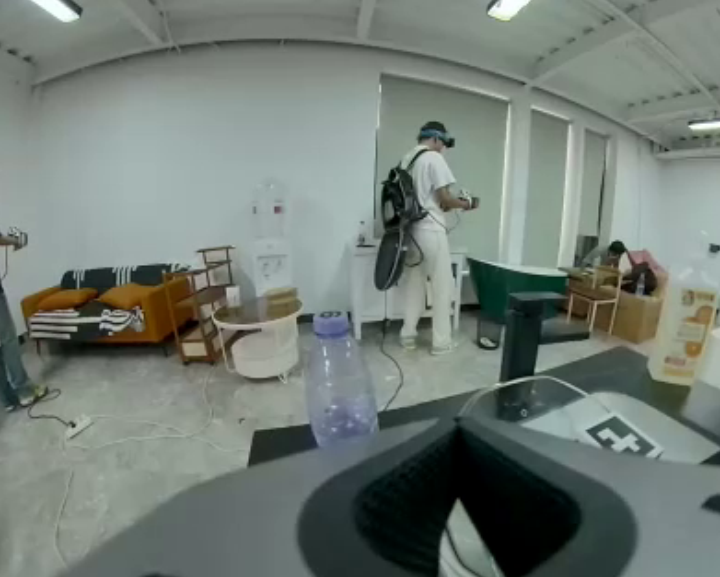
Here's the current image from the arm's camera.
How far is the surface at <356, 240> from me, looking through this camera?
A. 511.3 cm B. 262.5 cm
B.
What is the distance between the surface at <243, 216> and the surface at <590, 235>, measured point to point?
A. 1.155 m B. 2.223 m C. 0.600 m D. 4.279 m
D.
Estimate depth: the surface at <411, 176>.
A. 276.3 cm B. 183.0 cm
B.
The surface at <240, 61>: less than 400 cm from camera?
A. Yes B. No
A.
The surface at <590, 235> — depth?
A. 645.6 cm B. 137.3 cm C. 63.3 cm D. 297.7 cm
D.
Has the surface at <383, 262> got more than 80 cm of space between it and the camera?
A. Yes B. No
A.
